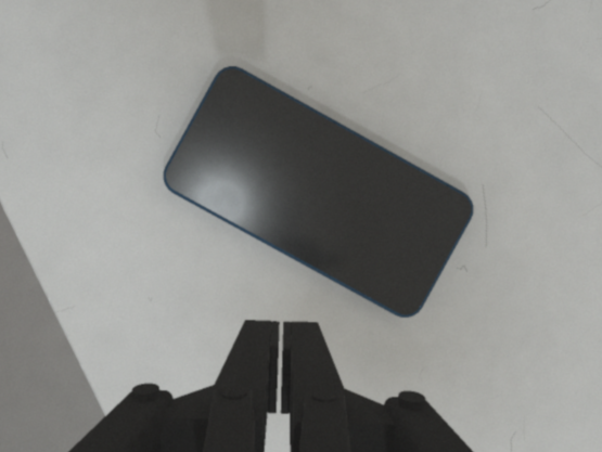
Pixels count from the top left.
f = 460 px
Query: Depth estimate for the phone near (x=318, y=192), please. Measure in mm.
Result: 244 millimetres
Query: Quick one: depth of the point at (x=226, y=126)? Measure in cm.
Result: 24.1 centimetres
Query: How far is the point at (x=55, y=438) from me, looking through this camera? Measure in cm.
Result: 74.5 centimetres
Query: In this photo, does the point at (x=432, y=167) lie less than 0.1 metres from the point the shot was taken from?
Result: no
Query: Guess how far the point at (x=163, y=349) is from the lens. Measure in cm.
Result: 25.0 centimetres
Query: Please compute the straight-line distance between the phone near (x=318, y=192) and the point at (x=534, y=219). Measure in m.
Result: 0.121 metres
